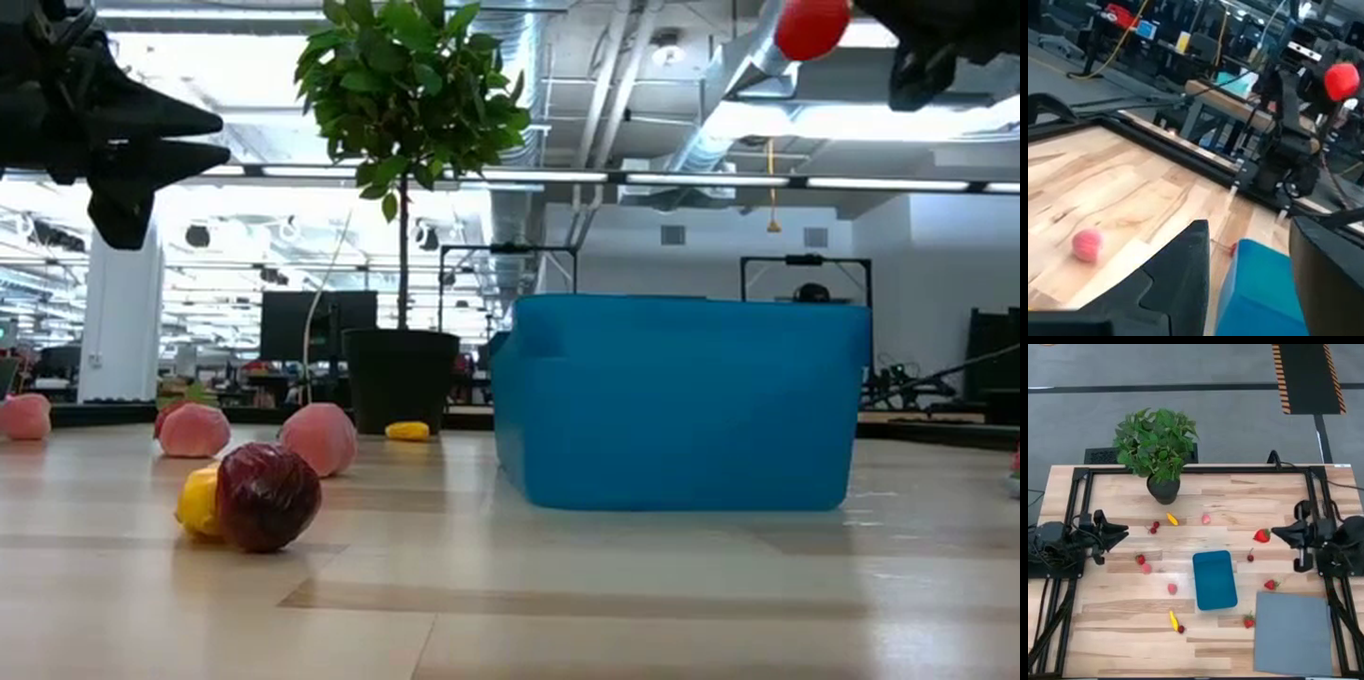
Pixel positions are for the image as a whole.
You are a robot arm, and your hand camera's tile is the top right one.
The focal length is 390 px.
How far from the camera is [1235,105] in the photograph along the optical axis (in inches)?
79.15

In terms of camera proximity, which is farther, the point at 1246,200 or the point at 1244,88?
the point at 1244,88

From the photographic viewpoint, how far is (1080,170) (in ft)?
1.937

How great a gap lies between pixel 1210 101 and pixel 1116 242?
168.3 cm

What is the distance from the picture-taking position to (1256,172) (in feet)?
2.623

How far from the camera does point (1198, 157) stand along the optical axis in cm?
83.4

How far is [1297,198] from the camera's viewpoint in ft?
2.611

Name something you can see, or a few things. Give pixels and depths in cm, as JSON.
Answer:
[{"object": "tub", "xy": [1262, 305], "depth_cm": 33.0}]

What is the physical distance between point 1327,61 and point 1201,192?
0.312m

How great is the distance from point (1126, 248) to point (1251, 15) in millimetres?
4041

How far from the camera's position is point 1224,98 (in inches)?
80.75

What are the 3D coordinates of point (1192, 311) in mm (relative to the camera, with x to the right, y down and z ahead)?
(-1, 28, 76)

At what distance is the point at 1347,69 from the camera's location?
0.477 m

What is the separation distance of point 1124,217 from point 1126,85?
380.4cm

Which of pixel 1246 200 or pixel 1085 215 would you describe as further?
pixel 1246 200

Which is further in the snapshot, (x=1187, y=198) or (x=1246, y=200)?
(x=1246, y=200)

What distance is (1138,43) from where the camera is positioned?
3.928m

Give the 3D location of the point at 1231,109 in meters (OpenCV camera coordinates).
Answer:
(0.188, -0.303, 2.003)
